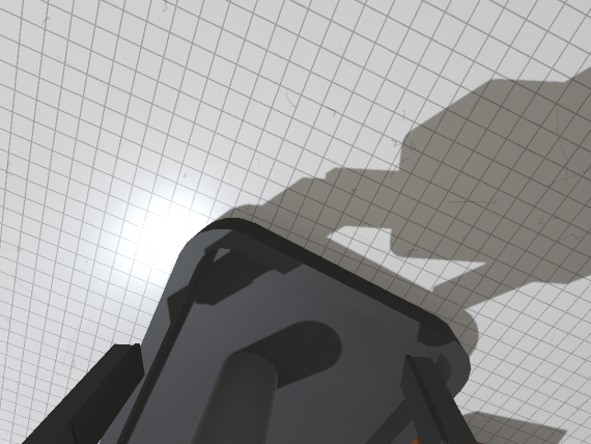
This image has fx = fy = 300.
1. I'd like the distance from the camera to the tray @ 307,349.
137 mm or so.
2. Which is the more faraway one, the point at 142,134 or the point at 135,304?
The point at 135,304, I'd say.
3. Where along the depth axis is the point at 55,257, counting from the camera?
The point at 55,257 sits about 136 mm away.
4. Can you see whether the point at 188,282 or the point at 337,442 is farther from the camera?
That's the point at 337,442.
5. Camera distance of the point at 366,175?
It's roughly 114 mm from the lens.
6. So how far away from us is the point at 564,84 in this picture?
The depth is 100 mm.
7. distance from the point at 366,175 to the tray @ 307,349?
I'd say 82 mm.
